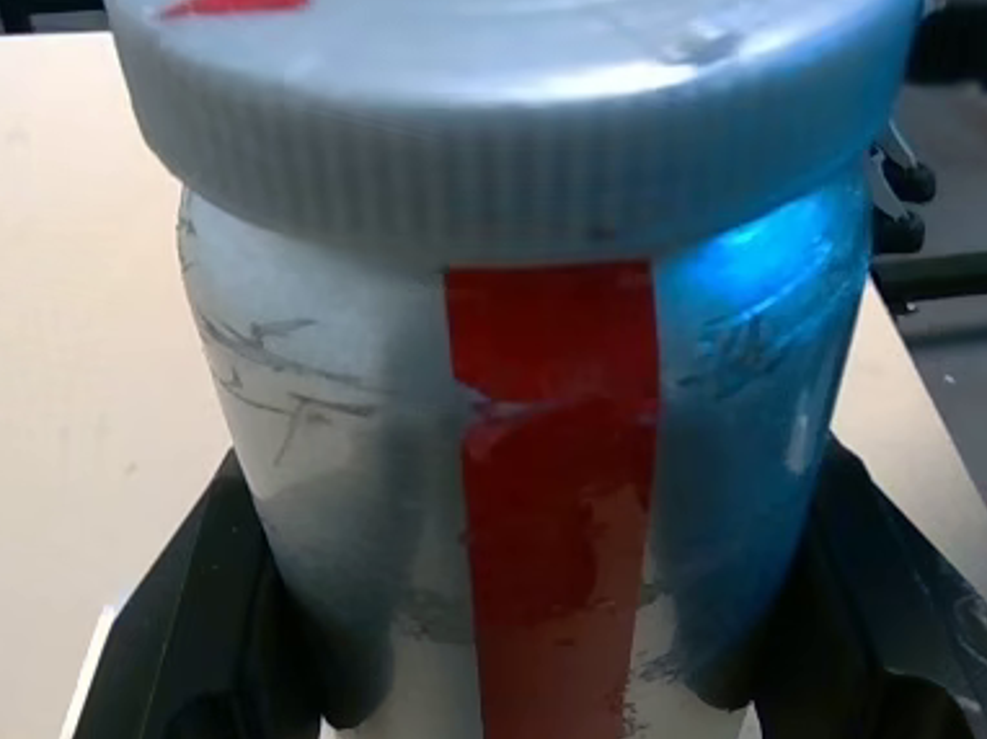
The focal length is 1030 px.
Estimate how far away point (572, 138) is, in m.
0.062
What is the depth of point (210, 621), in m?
0.096
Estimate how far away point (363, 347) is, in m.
0.075
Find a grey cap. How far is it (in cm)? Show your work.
Pixel: (528, 29)
Edges: (114, 29), (910, 29)
Apparent size = 910 - 114 = 796 px
Real size ~ 5.5 cm
Distance from the camera = focal length * real size / apparent size = 1030 * 5.5 / 796 = 7.1 cm
